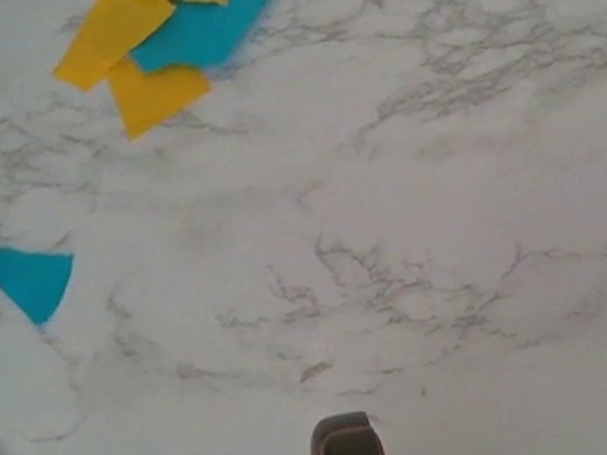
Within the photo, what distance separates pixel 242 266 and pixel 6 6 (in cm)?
23.9

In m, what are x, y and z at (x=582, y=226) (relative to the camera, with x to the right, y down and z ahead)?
(0.126, -0.001, 0.309)

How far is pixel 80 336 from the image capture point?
0.345m

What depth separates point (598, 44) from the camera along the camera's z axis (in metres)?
0.350

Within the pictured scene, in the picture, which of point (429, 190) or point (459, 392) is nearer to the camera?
point (459, 392)

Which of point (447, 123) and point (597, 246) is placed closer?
point (597, 246)

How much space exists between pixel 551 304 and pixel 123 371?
0.194m

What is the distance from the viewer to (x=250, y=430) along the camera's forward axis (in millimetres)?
305

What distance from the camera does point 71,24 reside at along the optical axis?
43.9 centimetres

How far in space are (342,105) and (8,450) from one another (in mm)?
224

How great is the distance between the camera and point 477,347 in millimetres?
296

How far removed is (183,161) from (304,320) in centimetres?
11.1

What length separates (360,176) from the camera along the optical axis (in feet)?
1.143

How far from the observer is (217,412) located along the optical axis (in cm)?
31.2

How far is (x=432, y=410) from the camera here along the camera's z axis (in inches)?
11.39

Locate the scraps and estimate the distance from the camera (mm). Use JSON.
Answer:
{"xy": [170, 15], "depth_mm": 420}

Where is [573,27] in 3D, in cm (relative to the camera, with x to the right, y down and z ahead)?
(14.0, -10.4, 35.8)
